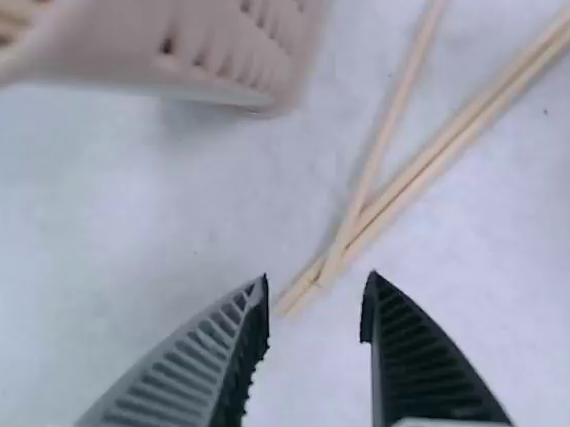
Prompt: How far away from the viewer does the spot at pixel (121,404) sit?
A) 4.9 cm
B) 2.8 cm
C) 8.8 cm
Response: C)

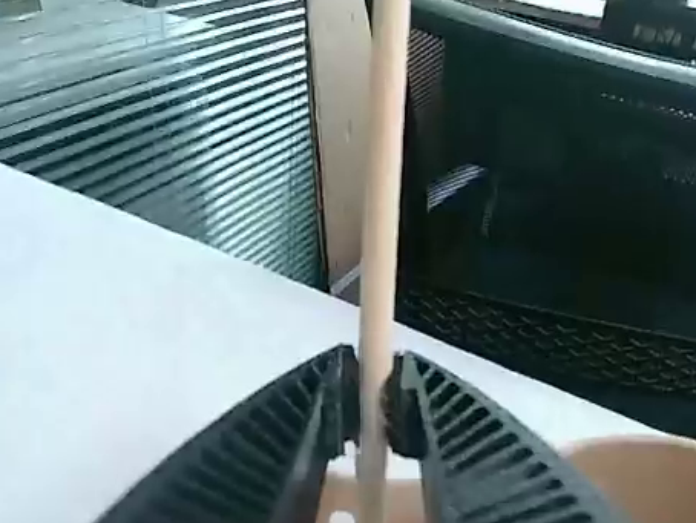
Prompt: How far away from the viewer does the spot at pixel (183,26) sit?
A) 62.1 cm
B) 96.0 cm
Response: B)

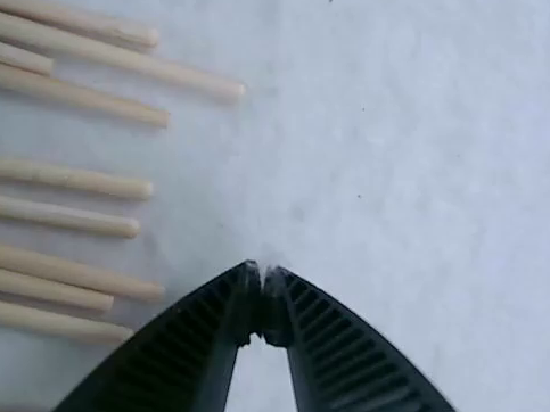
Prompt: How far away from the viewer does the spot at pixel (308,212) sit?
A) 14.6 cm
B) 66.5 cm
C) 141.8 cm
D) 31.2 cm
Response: A)

